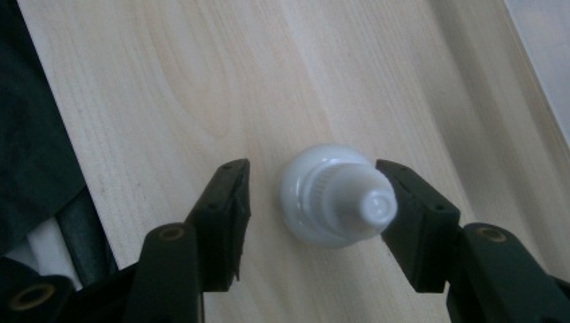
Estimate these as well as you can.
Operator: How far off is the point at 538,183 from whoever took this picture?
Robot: 140 millimeters
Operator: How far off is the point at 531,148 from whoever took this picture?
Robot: 141 millimeters
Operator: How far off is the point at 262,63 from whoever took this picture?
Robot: 134 millimeters
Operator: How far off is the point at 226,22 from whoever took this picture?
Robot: 134 millimeters
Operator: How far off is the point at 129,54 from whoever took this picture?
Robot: 131 millimeters
